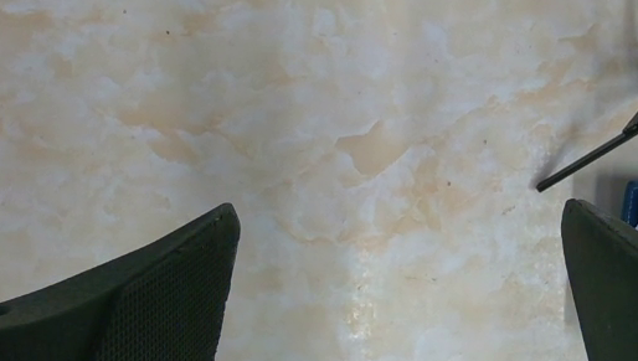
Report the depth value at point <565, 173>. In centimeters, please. approx. 30.5 centimeters
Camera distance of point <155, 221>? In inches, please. approx. 12.8 inches
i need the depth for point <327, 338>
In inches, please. approx. 12.9 inches
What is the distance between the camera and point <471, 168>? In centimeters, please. approx. 31.6 centimeters
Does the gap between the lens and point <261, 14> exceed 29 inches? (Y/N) N
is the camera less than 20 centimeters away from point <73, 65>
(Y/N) N
